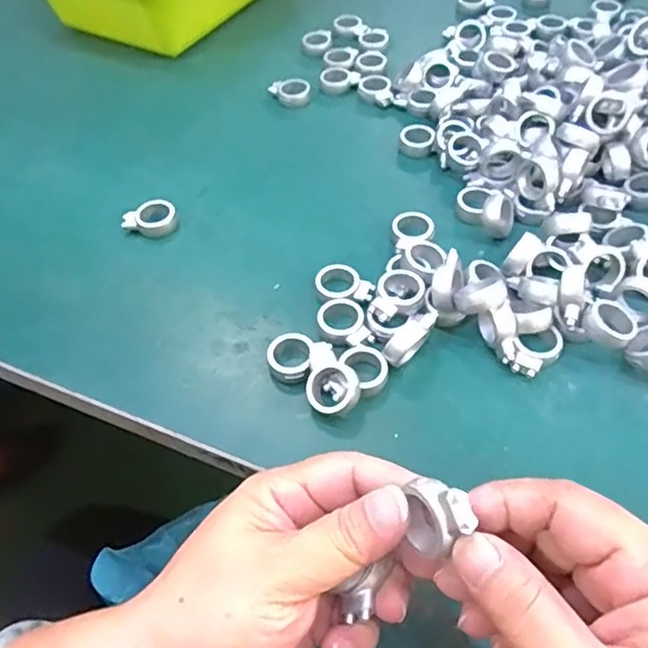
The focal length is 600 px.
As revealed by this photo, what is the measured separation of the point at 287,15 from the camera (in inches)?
22.47

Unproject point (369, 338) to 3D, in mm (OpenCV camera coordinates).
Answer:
(25, 8, 324)

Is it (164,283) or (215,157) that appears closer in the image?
(164,283)

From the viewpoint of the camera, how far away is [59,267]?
14.68 inches

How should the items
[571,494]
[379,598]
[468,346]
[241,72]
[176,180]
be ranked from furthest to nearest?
1. [241,72]
2. [176,180]
3. [468,346]
4. [379,598]
5. [571,494]

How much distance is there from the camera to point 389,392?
311 mm

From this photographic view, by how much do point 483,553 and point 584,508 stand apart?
0.112 ft

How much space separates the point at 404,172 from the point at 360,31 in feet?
0.620

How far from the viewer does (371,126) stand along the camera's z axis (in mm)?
457

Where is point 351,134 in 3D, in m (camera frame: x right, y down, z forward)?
(0.021, -0.142, 0.453)

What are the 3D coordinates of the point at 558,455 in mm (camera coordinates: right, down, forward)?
(110, 62, 284)

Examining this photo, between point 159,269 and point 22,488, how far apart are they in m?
0.840

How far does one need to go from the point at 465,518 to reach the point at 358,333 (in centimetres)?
14.5

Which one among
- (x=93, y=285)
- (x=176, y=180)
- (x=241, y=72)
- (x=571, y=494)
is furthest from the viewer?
(x=241, y=72)

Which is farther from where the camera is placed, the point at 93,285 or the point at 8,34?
the point at 8,34

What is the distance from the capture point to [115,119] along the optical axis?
48.5cm

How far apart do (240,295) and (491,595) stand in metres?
0.223

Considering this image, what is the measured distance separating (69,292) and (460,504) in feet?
0.873

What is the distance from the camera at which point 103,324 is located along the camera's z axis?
1.119ft

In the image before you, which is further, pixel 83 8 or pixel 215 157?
pixel 83 8

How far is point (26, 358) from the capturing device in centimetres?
32.7

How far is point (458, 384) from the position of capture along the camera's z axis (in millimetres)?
311

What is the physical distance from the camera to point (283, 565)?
0.203 metres
